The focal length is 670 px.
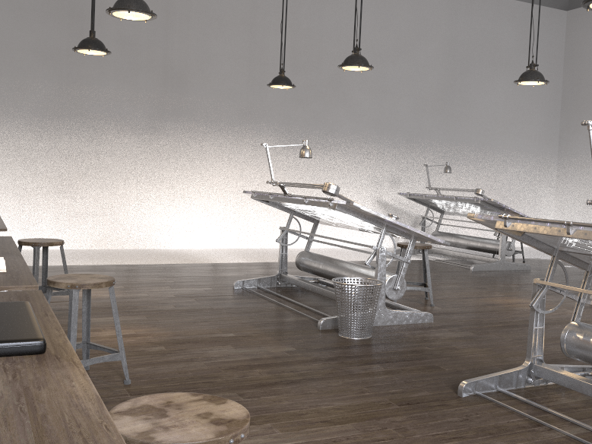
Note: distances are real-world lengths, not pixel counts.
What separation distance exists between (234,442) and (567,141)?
476 inches

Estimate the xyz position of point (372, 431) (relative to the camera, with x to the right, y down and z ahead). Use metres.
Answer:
(0.32, 0.88, 2.85)

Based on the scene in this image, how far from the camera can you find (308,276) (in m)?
7.30

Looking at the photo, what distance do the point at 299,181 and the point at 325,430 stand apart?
24.5 feet

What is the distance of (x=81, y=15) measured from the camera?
8.64 metres

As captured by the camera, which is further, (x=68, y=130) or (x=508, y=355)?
(x=68, y=130)

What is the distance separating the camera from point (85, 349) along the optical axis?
3.54 meters

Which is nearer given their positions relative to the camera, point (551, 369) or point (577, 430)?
point (577, 430)

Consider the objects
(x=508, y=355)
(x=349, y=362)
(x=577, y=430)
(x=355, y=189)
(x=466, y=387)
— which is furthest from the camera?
(x=355, y=189)

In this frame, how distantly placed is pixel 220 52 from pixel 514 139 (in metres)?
5.62

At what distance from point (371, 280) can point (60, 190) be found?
5095 millimetres

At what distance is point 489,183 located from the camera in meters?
11.8

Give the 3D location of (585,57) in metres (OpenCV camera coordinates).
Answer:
(5.16, -2.93, 11.86)

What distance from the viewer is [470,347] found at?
4.39 metres

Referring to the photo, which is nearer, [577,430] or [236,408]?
[236,408]

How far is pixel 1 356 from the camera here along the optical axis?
137 centimetres

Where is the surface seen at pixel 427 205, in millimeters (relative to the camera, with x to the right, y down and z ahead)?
(1970, -245, 10040)

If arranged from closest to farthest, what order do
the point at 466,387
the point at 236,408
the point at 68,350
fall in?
the point at 68,350 → the point at 236,408 → the point at 466,387

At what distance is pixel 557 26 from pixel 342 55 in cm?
458

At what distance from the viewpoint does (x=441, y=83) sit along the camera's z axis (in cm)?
1115

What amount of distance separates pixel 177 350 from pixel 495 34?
9500 mm

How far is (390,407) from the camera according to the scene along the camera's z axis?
315 centimetres

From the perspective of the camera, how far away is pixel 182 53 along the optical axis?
9.24 m
